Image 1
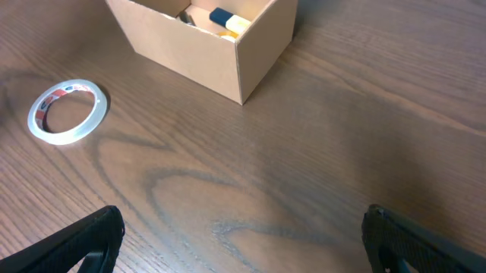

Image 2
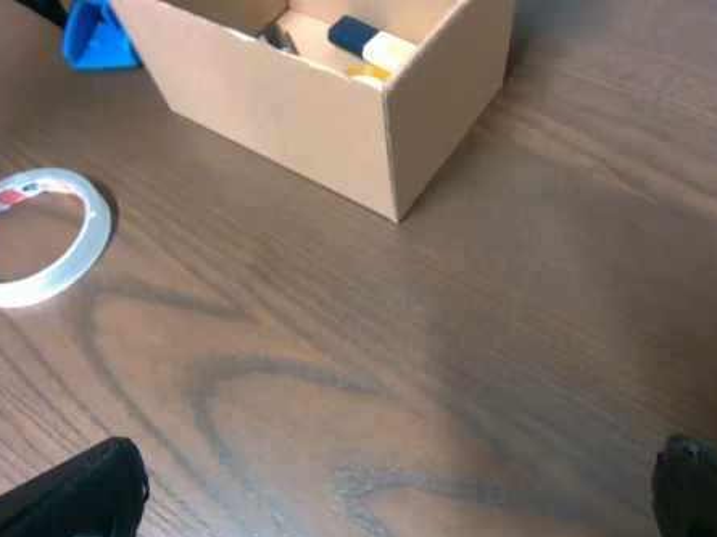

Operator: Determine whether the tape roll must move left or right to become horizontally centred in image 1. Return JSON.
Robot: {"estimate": "right"}
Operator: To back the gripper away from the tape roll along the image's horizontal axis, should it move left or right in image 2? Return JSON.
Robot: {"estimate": "right"}
